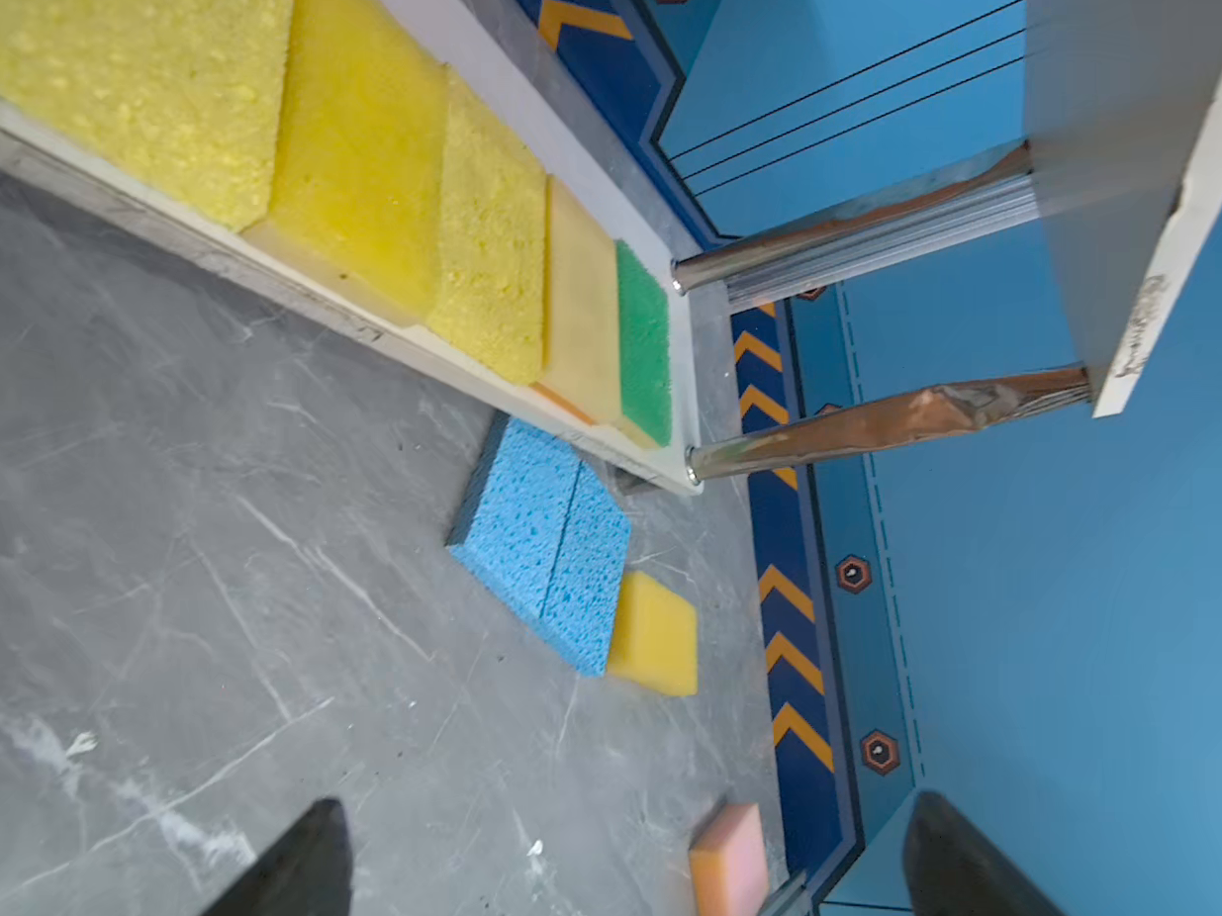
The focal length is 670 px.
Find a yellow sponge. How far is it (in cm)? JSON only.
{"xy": [487, 315], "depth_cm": 30.1}
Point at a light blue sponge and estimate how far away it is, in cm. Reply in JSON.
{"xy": [586, 583], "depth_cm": 45.6}
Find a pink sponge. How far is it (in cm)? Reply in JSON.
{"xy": [730, 855], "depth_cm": 55.4}
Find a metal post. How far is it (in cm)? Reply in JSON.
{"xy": [948, 410], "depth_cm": 44.1}
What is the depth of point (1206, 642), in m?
0.678
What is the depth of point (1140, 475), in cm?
73.6
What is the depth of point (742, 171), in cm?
80.6
